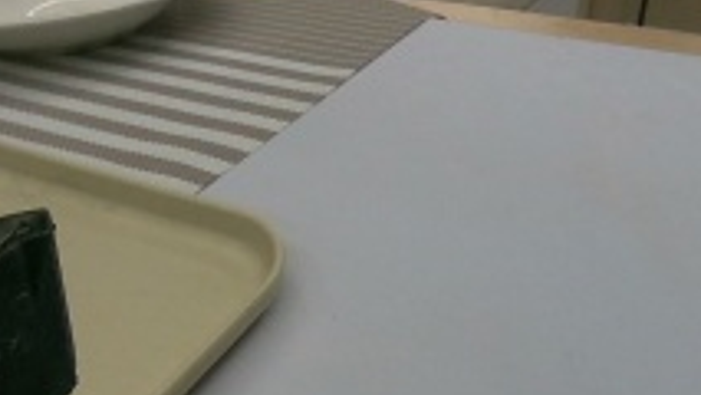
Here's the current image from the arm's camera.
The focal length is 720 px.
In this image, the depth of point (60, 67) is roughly 42 cm.
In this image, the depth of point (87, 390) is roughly 20 cm.
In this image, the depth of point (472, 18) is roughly 54 cm.
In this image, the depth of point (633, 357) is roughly 21 cm.
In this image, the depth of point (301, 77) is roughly 40 cm.
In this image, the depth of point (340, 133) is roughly 34 cm.
